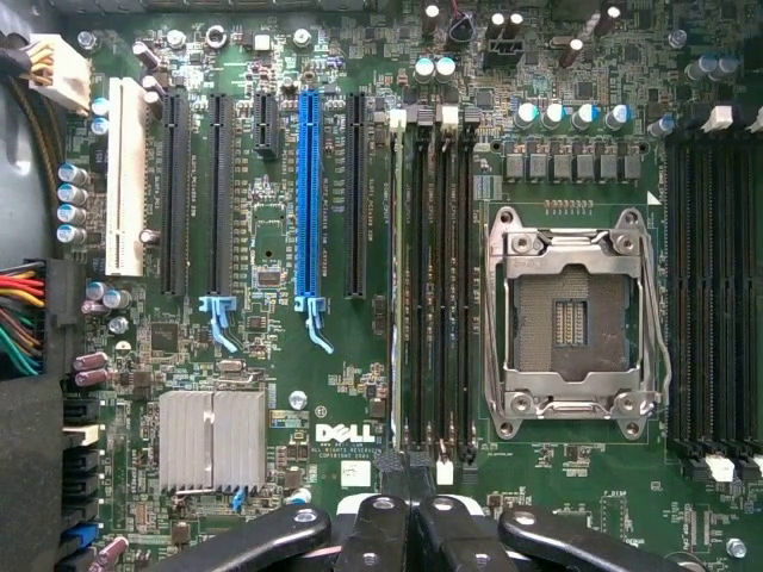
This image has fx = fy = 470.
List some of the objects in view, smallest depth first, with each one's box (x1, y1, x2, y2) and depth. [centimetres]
blue PCIe slot: [294, 91, 333, 354]; 20.2 cm
white PCI slot: [105, 77, 145, 276]; 20.4 cm
cylindrical capacitor: [604, 105, 629, 131]; 20.5 cm
cylindrical capacitor: [571, 104, 594, 131]; 20.5 cm
cylindrical capacitor: [708, 56, 740, 81]; 20.5 cm
cylindrical capacitor: [684, 54, 718, 81]; 20.5 cm
cylindrical capacitor: [541, 104, 564, 130]; 20.6 cm
cylindrical capacitor: [132, 41, 160, 72]; 20.6 cm
cylindrical capacitor: [514, 102, 538, 130]; 20.6 cm
cylindrical capacitor: [435, 56, 455, 83]; 20.6 cm
black PCIe slot: [160, 92, 190, 296]; 20.6 cm
cylindrical capacitor: [414, 57, 435, 83]; 20.7 cm
black PCIe slot: [207, 94, 234, 296]; 20.7 cm
cylindrical capacitor: [103, 290, 132, 310]; 20.7 cm
cylindrical capacitor: [56, 224, 87, 244]; 20.8 cm
cylindrical capacitor: [57, 184, 88, 206]; 20.8 cm
cylindrical capacitor: [57, 204, 87, 225]; 20.8 cm
cylindrical capacitor: [57, 162, 89, 186]; 20.8 cm
black PCIe slot: [345, 94, 367, 298]; 21.0 cm
cylindrical capacitor: [73, 352, 108, 372]; 21.0 cm

